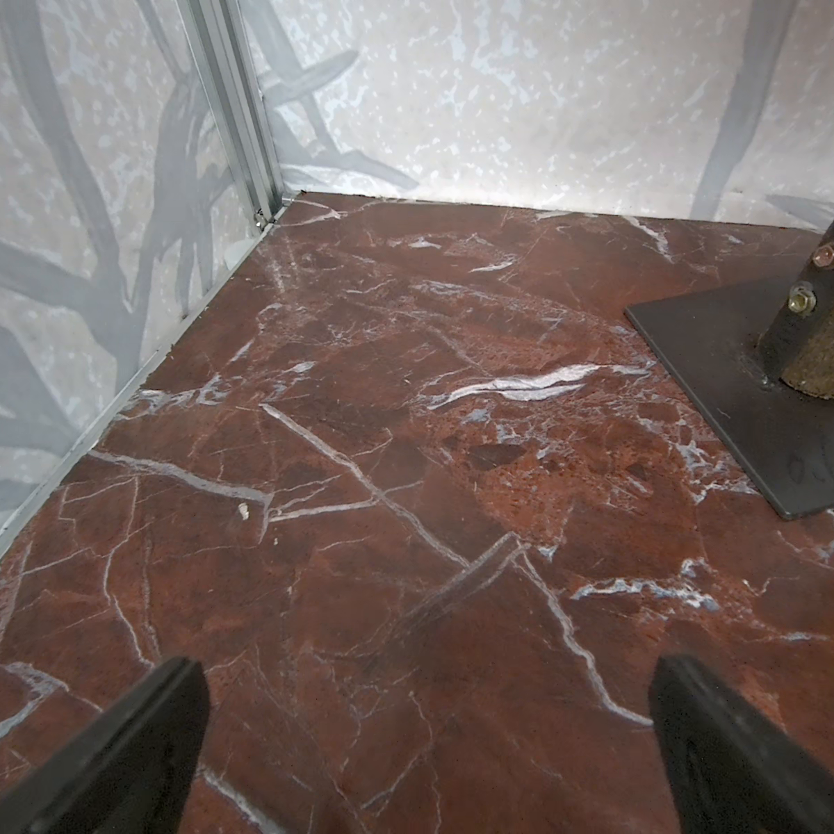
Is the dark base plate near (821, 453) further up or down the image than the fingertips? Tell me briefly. In the image, the dark base plate near (821, 453) appears further up.
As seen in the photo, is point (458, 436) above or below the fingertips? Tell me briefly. Point (458, 436) appears above the fingertips in the photo.
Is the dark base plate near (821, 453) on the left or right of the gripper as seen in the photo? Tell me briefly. Right!
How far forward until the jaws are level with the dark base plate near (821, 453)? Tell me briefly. Approx. 12.5 centimetres.
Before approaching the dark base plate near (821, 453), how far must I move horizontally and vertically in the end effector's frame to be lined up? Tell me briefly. Shift 18.4 centimetres right and 2.5 centimetres down.
